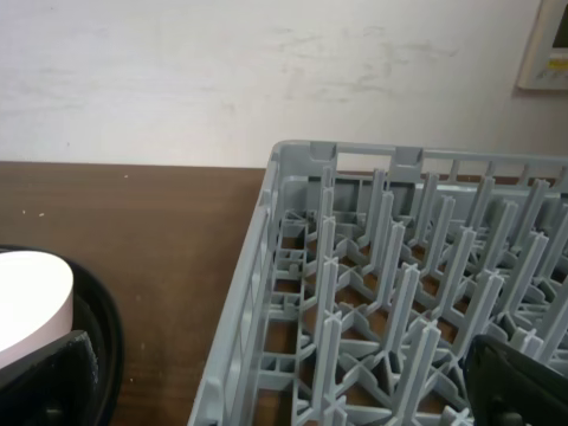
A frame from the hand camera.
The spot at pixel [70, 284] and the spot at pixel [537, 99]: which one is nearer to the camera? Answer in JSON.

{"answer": "spot at pixel [70, 284]"}

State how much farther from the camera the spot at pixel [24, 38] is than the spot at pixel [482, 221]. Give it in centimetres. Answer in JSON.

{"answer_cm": 8}

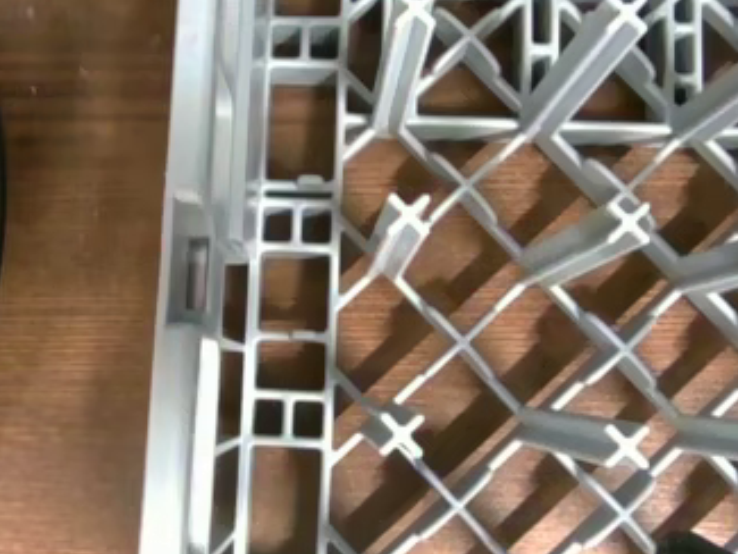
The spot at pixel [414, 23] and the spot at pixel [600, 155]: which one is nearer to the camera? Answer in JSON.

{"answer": "spot at pixel [414, 23]"}

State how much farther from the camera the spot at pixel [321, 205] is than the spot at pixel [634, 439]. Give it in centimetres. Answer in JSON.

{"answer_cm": 8}

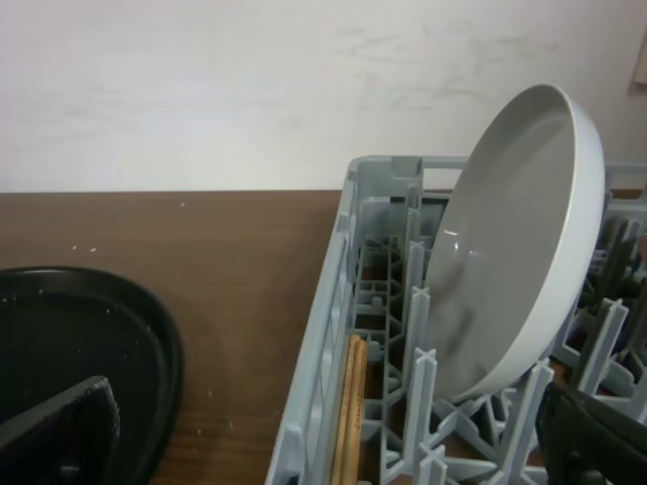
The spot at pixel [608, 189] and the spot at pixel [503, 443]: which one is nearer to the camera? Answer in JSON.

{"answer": "spot at pixel [503, 443]"}

